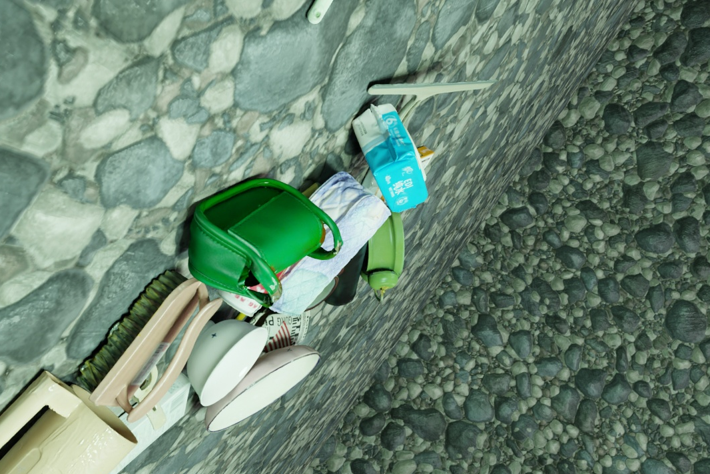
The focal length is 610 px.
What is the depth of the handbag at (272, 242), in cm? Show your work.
Edge pixels: (188, 243), (342, 243)
True span ≈ 15.0 cm
Apparent span = 342 − 188 = 154 px
Distance from the camera = focal length × true span / apparent span = 610 × 15.0 / 154 = 59.4 cm
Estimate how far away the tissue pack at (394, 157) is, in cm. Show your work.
Edge pixels: (371, 105), (413, 207)
True span ≈ 14.2 cm
Apparent span = √((413 − 371)² + (207 − 105)²) = 110 px
Distance from the camera = focal length × true span / apparent span = 610 × 14.2 / 110 = 78.7 cm
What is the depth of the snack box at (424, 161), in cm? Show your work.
Edge pixels: (374, 193), (433, 150)
True span ≈ 12.6 cm
Apparent span = √((433 − 374)² + (193 − 150)²) = 73 px
Distance from the camera = focal length × true span / apparent span = 610 × 12.6 / 73 = 105.3 cm
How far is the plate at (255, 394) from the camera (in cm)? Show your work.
Edge pixels: (206, 429), (309, 346)
True span ≈ 19.1 cm
Apparent span = √((309 − 206)² + (429 − 346)²) = 132 px
Distance from the camera = focal length × true span / apparent span = 610 × 19.1 / 132 = 88.3 cm
